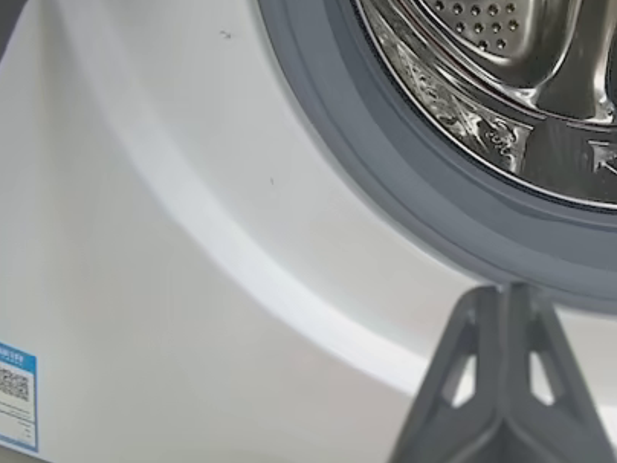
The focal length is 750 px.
When you look at this picture and think about how far things are from the camera, which would you say is nearer, the spot at (607, 119) or the spot at (237, 401)? Use a full sentence.
Answer:
In this photo, of the spot at (607, 119) and the spot at (237, 401), the one closer to the camera is the spot at (237, 401).
Please tell me the depth of the spot at (558, 119) as seen from the camera. Use a full sentence.
Answer:
Seen from the camera, the spot at (558, 119) lies at a depth of 70.4 centimetres.
The spot at (165, 288) is how far from the camera? Use a full sentence.
Answer:
Measured from the camera, the spot at (165, 288) is 43.4 centimetres away.
